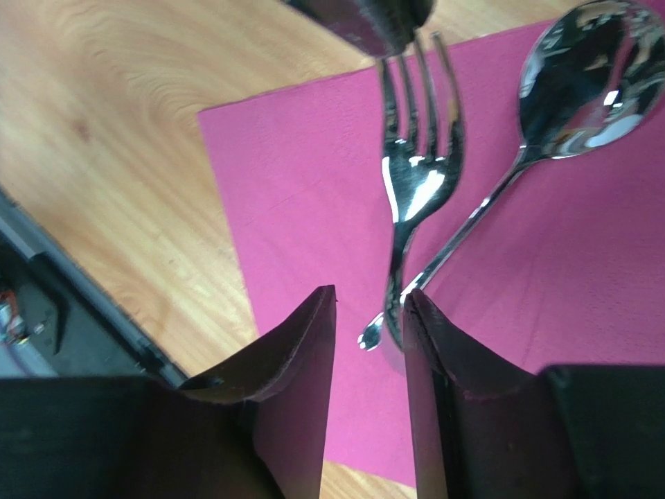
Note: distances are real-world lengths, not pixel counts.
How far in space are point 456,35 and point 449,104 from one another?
0.87 inches

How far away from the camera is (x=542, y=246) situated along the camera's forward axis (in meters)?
0.152

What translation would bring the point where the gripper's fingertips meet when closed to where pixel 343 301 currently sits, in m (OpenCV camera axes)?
(-0.006, 0.008, 0.064)

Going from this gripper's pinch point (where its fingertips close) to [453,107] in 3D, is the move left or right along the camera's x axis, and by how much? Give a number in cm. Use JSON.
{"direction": "right", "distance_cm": 3.0}

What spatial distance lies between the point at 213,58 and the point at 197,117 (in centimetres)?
3.1

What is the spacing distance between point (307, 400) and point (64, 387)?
0.191ft

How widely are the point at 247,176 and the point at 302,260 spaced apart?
4.9 cm

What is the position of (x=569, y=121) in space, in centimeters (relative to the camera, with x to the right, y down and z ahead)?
(6.8, -3.7, 12.2)

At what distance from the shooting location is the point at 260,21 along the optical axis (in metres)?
0.189

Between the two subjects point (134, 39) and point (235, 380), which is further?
point (134, 39)

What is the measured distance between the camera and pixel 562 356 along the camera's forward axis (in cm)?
16.0

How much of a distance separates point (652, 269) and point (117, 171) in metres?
0.285

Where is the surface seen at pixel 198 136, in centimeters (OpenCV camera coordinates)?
(-6.8, -5.8, 23.4)

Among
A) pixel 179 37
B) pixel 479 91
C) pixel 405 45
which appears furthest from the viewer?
pixel 179 37

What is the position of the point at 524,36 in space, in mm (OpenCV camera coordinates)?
(60, -67, 134)

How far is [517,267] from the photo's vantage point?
15.9cm

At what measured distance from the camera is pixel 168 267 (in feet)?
0.950

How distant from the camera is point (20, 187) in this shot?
371 millimetres

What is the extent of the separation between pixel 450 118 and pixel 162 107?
162 millimetres

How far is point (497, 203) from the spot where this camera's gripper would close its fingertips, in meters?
0.058

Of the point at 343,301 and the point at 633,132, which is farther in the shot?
the point at 343,301

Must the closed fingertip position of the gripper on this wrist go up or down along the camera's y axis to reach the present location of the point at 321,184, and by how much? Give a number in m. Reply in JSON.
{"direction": "up", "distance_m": 0.045}

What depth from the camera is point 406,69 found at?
155mm

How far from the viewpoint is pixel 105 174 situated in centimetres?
29.5

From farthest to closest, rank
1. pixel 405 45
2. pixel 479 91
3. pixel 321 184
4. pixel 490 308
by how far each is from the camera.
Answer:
pixel 321 184 → pixel 490 308 → pixel 479 91 → pixel 405 45

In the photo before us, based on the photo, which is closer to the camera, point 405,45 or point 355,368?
point 405,45

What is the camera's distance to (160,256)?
0.292 m
